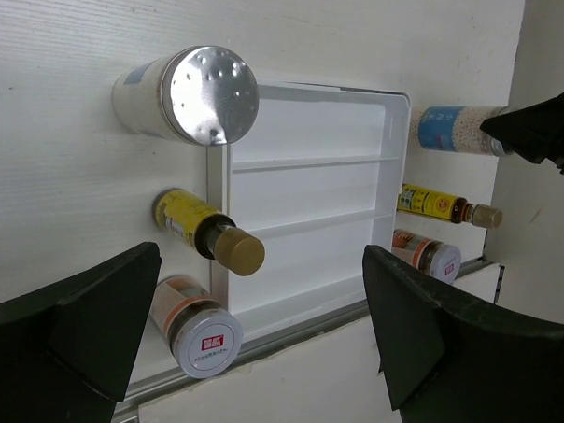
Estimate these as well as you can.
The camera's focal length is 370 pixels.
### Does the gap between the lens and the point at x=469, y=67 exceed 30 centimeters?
yep

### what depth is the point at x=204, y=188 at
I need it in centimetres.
roughly 38.1 centimeters

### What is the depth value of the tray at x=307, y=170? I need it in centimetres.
roughly 45.0 centimeters

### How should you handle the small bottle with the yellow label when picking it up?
Grip it gently around its body and keep it steady so it doesn't slip or break.

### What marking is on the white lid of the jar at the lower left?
A red square with white characters

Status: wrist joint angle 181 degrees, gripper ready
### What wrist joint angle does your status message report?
181 degrees

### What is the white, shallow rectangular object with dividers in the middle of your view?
A compartment tray

